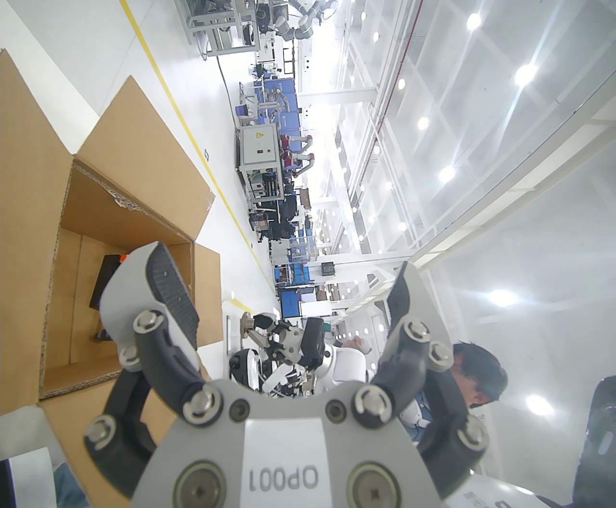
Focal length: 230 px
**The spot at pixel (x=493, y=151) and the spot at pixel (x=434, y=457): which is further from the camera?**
spot at pixel (x=493, y=151)

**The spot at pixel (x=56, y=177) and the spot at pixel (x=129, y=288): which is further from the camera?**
spot at pixel (x=56, y=177)

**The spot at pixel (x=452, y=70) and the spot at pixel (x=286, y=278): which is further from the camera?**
spot at pixel (x=286, y=278)

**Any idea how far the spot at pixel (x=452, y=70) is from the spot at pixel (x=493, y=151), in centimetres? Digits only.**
187

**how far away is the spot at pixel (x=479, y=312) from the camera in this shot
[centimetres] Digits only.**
390

